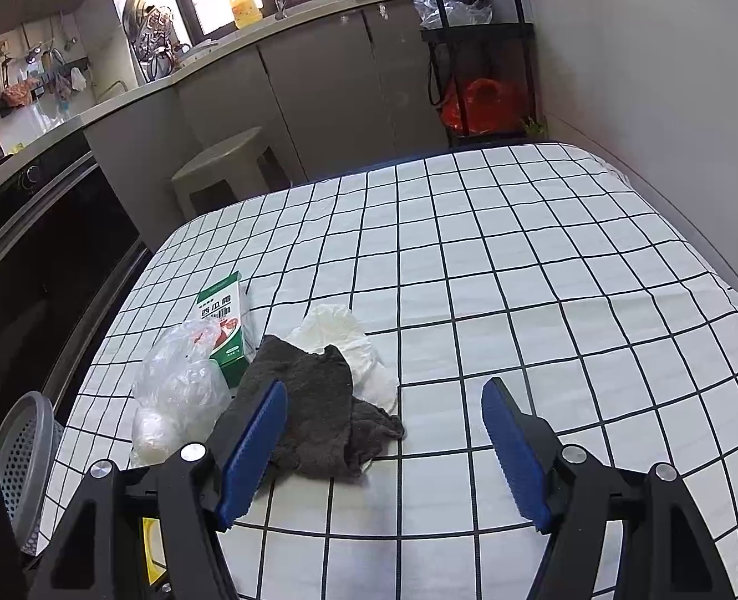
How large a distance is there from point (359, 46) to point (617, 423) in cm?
112.7

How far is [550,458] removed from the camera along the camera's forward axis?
69 mm

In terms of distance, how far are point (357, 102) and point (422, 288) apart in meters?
0.966

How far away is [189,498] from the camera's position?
0.057 metres

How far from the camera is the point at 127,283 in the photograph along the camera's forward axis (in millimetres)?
728

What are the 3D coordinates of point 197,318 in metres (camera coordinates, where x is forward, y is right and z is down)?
(0.282, -0.156, 0.016)

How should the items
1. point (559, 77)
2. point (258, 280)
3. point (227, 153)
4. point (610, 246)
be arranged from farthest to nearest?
point (227, 153) > point (559, 77) > point (258, 280) > point (610, 246)

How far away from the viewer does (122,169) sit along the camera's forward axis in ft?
2.337

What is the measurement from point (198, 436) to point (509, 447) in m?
0.191

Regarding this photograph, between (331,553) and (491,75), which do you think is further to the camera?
(491,75)

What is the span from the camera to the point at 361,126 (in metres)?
1.046

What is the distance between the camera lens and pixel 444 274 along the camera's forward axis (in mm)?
271

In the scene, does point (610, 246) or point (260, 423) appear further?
point (610, 246)

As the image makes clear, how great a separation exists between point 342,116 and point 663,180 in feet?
3.196

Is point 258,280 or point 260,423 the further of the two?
point 258,280

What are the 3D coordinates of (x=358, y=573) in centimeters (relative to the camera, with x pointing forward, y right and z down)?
(13.2, -0.7, 13.8)

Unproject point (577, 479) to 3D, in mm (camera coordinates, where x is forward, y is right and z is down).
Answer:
(58, 47, 41)

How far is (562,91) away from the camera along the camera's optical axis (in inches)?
20.10

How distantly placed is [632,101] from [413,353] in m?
0.481

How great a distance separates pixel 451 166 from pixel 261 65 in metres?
0.904

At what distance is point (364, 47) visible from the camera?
2.806ft

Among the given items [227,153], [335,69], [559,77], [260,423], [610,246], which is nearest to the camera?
[260,423]

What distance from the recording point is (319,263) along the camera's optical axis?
328mm
